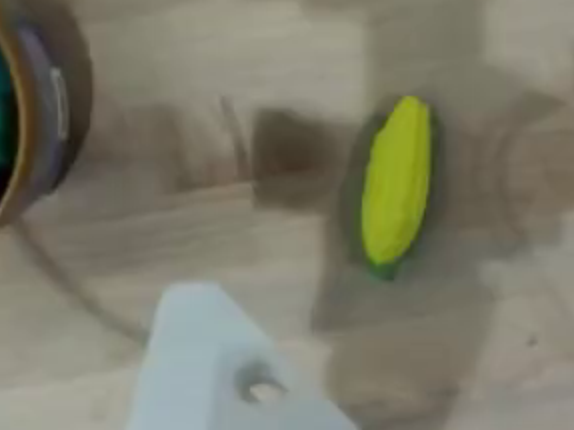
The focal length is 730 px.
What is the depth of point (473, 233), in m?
0.41
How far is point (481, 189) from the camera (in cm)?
40.6
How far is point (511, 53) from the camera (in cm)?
39.8
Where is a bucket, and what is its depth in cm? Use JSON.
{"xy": [43, 77], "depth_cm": 32.0}
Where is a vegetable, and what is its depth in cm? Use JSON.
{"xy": [395, 183], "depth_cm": 37.5}
